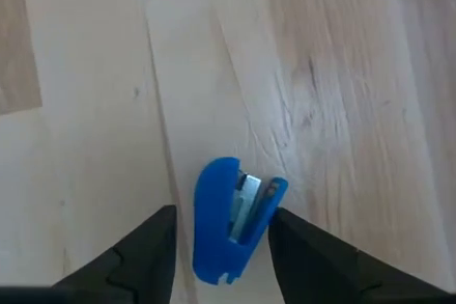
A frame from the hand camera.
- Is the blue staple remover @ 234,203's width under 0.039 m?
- Yes.
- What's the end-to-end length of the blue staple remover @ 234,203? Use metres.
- Approximately 0.034 m.
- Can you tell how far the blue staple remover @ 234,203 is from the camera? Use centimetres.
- Approximately 10.4 cm.
